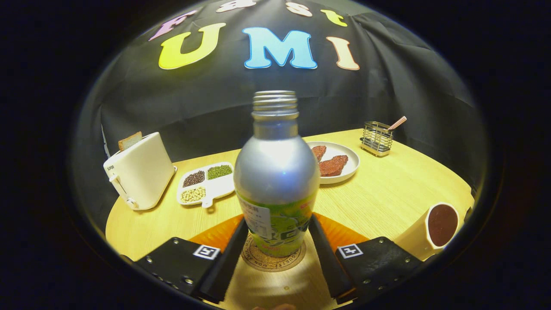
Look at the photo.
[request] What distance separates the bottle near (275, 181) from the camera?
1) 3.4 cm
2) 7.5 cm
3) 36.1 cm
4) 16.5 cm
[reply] 2
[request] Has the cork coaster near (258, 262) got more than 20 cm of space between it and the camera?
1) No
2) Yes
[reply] 1
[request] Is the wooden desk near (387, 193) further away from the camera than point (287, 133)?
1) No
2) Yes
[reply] 2
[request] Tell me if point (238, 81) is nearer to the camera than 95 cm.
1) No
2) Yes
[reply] 2
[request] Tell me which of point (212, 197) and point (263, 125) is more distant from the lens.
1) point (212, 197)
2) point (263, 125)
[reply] 1
